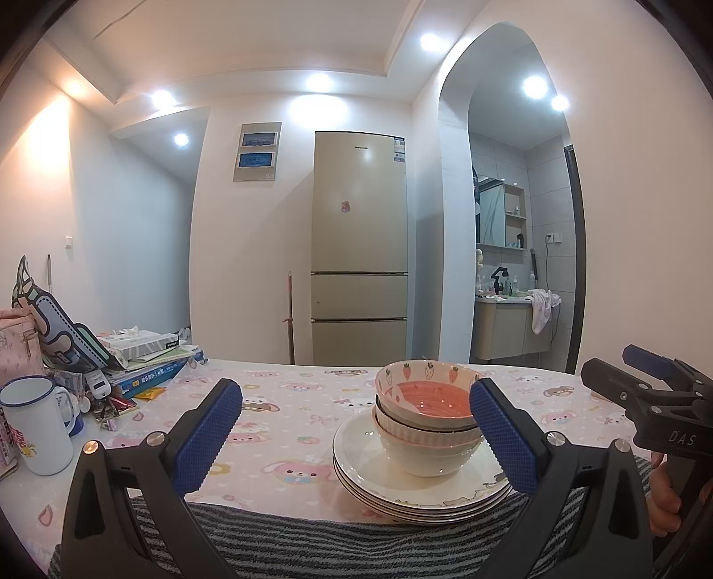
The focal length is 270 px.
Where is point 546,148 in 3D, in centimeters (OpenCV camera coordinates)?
(171.8, -137.2, 173.4)

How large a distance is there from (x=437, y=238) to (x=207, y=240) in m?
1.555

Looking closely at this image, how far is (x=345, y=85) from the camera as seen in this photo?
1.633 m

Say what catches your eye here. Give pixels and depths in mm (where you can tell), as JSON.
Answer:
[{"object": "white mug", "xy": [36, 423]}, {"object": "table", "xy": [285, 414], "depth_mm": 389}]

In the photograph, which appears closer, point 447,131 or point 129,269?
point 447,131

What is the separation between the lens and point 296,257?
1.802 meters

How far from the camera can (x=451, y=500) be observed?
0.181 metres

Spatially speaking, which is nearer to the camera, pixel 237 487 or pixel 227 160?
pixel 237 487

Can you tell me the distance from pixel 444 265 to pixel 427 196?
0.536m

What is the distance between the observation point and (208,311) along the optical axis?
68.02 inches

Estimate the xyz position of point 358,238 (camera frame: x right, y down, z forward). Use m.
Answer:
(0.015, -0.323, 1.388)

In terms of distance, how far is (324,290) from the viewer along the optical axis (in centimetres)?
138.2

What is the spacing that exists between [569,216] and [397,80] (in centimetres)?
171.8

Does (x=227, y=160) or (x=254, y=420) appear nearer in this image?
(x=254, y=420)

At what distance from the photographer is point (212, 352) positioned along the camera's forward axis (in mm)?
1749

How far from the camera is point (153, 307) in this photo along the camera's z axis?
104.00 inches

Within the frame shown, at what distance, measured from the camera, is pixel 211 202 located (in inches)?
65.93

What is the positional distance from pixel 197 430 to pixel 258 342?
1849mm
